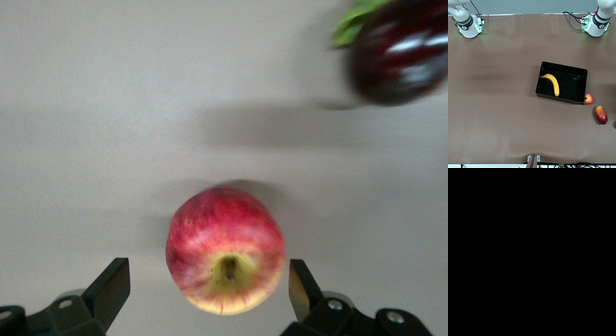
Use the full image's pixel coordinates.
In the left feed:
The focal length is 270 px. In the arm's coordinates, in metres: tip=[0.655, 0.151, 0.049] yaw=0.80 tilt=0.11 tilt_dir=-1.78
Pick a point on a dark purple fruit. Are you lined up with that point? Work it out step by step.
Dark purple fruit: at (402, 52)
Spot straight below the gripper: (209, 273)
Offset right in the picture ≈ 0.101 m
Offset up in the picture ≈ 0.122 m
Picture right, in the arm's axes = (cos(yaw), sin(yaw)) = (cos(0.80), sin(0.80)) = (0.697, 0.717)
Picture up, in the arm's axes = (-sin(yaw), cos(yaw)) = (-0.717, 0.697)
Move = offset right × picture right + offset up × picture up = 0.101 × (0.697, 0.717) + 0.122 × (-0.717, 0.697) = (-0.017, 0.157) m
Goal = tip + move = (0.655, 0.151) + (-0.017, 0.157) = (0.638, 0.308) m
Distance to move = √((-0.017)² + 0.157²) = 0.158 m
Lined up (within 0.02 m)? 0.158 ≥ 0.02, so no
